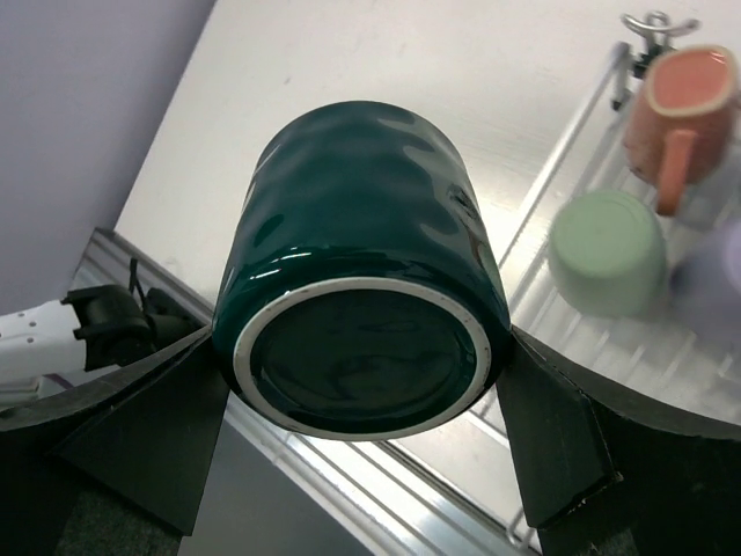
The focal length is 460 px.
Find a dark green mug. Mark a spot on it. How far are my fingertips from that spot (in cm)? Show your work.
Where the fingertips would meet: pixel (363, 332), depth ≈ 14.9 cm
Dark green mug: pixel (361, 319), depth ≈ 11.2 cm
Forward = object depth - fingertip depth = 11.2 - 14.9 = -3.7 cm
Right of the fingertips ≈ 0.1 cm
Down from the fingertips ≈ -0.8 cm
Total distance = √(forward² + right² + down²) = √((-3.7)² + 0.1² + (-0.8)²) = 3.8 cm
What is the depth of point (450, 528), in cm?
40.8
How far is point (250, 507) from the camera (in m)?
0.513
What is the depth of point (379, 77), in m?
0.533
